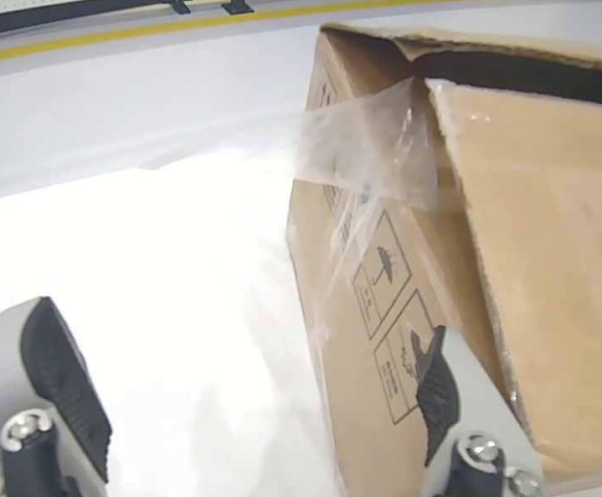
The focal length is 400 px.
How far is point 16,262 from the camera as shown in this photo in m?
0.30

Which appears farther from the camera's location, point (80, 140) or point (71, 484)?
point (80, 140)

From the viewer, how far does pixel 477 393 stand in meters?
0.10

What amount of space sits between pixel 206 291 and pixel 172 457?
12.7cm

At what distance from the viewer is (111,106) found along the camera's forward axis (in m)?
1.60

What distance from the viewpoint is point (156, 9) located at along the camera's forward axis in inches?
84.31

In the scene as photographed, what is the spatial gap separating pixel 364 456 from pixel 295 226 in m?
0.17

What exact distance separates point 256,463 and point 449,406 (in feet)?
0.56

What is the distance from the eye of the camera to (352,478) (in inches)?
8.23

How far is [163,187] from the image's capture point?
14.69 inches

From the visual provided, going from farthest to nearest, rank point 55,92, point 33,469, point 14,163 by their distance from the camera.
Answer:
point 55,92, point 14,163, point 33,469

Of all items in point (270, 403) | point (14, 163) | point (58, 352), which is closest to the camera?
point (58, 352)

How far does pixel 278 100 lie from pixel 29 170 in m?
1.01

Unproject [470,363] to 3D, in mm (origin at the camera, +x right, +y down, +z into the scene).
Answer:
(45, 30, 108)

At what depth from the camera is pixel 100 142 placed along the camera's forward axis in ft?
4.75

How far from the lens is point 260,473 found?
8.91 inches

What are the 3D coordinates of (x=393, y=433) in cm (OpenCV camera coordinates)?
(4.1, 8.0, 16.9)

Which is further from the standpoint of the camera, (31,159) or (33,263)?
(31,159)

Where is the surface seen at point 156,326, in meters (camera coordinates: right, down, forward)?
(-0.105, 0.056, 0.281)

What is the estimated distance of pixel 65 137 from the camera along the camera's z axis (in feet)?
4.71

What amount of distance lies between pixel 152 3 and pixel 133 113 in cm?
84.7

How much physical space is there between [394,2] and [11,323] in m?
2.98
